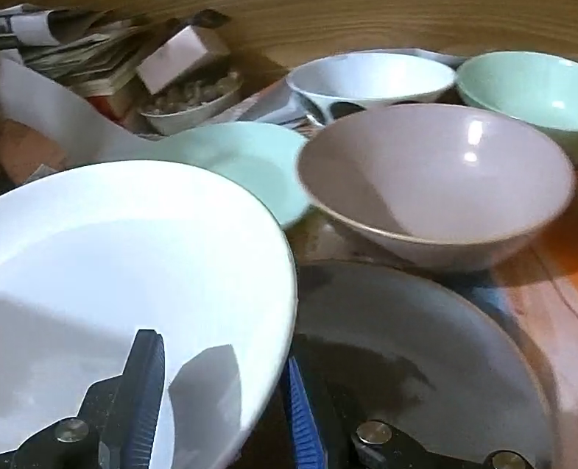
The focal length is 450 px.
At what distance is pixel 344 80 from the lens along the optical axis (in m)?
0.418

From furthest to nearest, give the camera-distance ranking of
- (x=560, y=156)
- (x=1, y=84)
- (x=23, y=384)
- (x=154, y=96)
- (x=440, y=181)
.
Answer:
(x=154, y=96) > (x=1, y=84) > (x=440, y=181) > (x=560, y=156) > (x=23, y=384)

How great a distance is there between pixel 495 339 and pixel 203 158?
0.287 m

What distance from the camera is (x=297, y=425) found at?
9.4cm

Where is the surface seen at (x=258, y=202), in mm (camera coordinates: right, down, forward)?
(-10, -11, 151)

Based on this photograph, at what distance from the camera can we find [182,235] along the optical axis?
0.164 m

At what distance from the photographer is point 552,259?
0.766ft

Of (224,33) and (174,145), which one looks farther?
(224,33)

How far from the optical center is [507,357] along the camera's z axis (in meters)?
0.162

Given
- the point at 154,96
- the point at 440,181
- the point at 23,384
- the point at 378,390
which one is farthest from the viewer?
the point at 154,96

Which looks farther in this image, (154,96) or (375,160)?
(154,96)

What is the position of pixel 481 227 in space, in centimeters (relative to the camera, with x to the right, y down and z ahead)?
(12.2, -0.4, 26.9)

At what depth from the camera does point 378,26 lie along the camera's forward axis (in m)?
0.412

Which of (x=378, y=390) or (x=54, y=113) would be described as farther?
(x=54, y=113)

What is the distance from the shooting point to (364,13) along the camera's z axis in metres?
0.406

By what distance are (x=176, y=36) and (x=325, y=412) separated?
38.1 cm

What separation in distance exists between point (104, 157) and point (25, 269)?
24.0 centimetres

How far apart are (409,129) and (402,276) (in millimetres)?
135

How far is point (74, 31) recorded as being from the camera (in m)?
0.378

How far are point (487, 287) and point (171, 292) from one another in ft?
0.547

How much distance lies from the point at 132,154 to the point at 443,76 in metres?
0.286

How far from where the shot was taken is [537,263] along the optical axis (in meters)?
0.234

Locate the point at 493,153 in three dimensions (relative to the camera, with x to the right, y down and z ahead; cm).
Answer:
(13.3, -5.1, 27.0)
